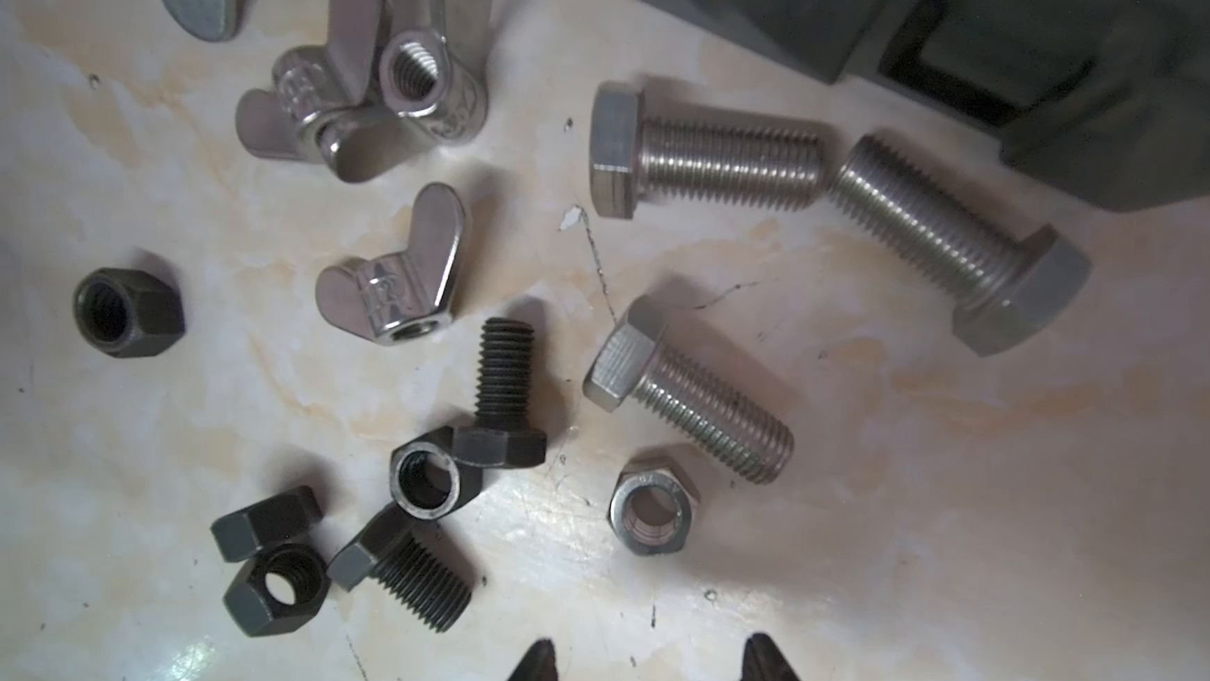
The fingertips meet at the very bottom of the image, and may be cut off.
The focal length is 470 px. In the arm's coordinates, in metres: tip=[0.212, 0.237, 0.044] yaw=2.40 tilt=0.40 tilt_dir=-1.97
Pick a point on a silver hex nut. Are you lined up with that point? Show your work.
Silver hex nut: pixel (650, 515)
Spot straight below the gripper: (675, 586)
Error right in the image ≈ -0.008 m
Error up in the image ≈ 0.020 m
Image right, in the arm's axes = (cos(yaw), sin(yaw)) = (cos(2.40), sin(2.40)) = (-0.737, 0.675)
Image up, in the arm's axes = (-sin(yaw), cos(yaw)) = (-0.675, -0.737)
Move = error right × image right + error up × image up = -0.008 × (-0.737, 0.675) + 0.020 × (-0.675, -0.737) = (-0.008, -0.020) m
Target = tip + move = (0.212, 0.237) + (-0.008, -0.020) = (0.204, 0.217) m
Length of the move = √((-0.008)² + (-0.020)²) = 0.022 m
Lined up (within 0.02 m)? 0.022 ≥ 0.02, so no
